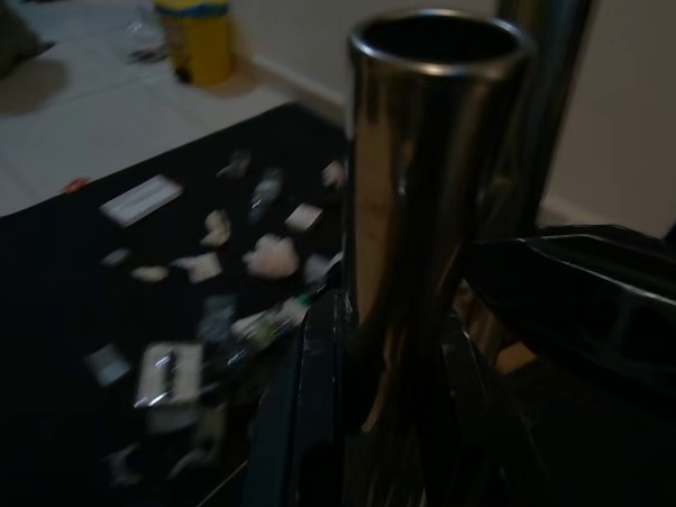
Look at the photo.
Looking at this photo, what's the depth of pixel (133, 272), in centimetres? About 90.0 centimetres.
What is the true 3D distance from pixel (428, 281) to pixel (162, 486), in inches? approx 27.5 inches
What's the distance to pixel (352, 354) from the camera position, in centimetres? 7.7 centimetres, roughly.
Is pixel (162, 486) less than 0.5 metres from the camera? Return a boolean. False
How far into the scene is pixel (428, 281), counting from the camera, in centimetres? Maybe 6.4 centimetres.
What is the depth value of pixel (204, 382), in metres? Around 0.726 metres.
